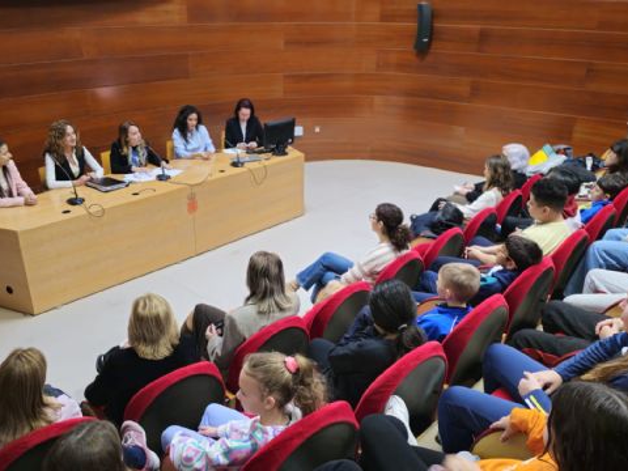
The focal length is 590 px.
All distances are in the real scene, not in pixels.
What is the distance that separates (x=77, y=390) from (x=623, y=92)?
622cm

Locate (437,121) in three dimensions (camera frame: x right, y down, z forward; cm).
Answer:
(164, -152, 787)

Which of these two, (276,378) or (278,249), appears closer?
(276,378)

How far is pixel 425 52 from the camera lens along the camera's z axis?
7639 mm

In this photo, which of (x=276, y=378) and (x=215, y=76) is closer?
(x=276, y=378)

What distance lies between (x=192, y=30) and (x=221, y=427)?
5.74 m

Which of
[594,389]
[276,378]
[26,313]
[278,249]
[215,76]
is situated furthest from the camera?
[215,76]

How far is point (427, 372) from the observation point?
2.14 m

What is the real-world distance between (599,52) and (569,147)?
3.47 feet

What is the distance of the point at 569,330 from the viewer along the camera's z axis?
109 inches

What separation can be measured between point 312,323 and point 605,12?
5493mm

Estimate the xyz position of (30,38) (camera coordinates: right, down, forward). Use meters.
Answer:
(-2.70, -1.88, 5.50)

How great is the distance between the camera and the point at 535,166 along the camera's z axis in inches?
241

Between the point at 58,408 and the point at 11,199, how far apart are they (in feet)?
9.07

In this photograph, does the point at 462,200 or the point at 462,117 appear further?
the point at 462,117

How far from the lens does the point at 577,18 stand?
6608mm

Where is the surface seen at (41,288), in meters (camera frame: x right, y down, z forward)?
(-1.97, 0.38, 4.16)

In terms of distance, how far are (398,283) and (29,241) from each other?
2.84 metres

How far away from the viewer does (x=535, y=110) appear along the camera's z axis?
713cm

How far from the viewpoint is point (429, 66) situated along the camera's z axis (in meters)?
7.68

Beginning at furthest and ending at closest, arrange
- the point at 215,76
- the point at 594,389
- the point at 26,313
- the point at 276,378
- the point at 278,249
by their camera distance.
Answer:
the point at 215,76
the point at 278,249
the point at 26,313
the point at 276,378
the point at 594,389

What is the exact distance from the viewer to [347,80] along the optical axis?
7984 millimetres

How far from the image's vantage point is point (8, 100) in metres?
5.48
